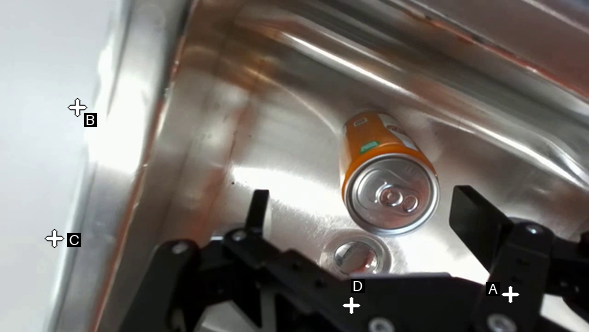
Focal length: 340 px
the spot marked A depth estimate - 8.0 cm.
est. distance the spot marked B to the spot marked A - 20.2 cm.
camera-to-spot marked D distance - 7.6 cm.
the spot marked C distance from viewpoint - 20.9 cm.
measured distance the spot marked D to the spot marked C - 21.1 cm.
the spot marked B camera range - 17.8 cm.
